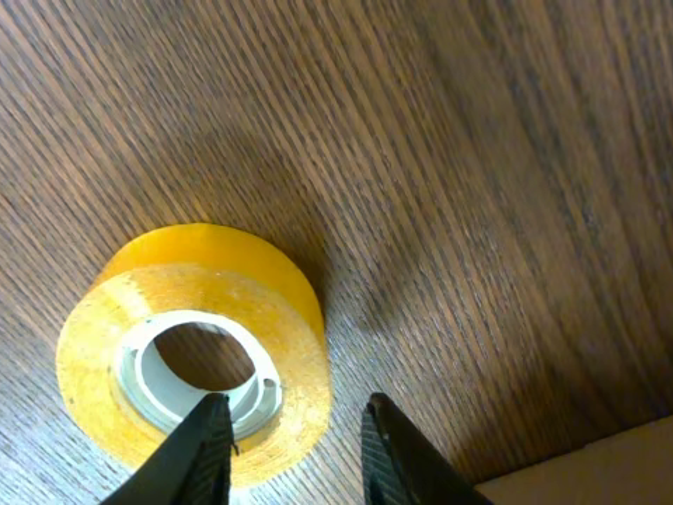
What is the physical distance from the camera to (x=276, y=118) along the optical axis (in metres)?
0.087

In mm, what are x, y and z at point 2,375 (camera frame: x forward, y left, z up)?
(104, 81, -30)

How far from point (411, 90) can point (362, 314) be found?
0.050 m

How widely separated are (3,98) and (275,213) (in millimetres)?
56

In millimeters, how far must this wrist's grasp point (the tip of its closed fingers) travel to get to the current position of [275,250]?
35

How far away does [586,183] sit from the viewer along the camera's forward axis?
0.099 m

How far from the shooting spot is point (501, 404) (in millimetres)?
121

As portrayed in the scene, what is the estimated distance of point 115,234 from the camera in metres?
0.093

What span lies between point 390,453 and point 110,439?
2.29 inches

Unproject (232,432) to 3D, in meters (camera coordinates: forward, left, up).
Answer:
(0.092, 0.022, -0.037)

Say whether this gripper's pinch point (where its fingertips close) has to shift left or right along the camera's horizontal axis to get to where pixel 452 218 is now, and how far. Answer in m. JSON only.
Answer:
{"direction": "right", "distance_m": 0.032}

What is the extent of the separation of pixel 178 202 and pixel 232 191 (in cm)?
1.1

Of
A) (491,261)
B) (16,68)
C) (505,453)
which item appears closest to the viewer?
(16,68)

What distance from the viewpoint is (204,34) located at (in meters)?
0.080

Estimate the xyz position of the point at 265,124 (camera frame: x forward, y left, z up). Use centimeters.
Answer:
(8.7, 1.4, 2.5)

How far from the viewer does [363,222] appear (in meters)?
0.097

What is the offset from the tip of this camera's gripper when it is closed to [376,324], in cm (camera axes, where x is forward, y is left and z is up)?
(1.3, -1.7, 1.7)

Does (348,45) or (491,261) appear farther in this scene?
(491,261)

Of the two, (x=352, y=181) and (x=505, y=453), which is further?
(x=505, y=453)

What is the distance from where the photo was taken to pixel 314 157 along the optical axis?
9.1 centimetres

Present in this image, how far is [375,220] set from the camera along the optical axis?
9.7cm

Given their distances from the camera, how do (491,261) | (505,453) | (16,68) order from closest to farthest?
(16,68) < (491,261) < (505,453)

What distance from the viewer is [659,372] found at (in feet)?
0.396

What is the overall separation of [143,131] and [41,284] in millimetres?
43

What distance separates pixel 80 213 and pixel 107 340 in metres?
0.028

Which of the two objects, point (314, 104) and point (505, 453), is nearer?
point (314, 104)

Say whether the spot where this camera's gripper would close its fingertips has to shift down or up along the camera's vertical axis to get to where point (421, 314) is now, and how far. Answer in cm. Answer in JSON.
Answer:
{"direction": "up", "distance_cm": 1.9}
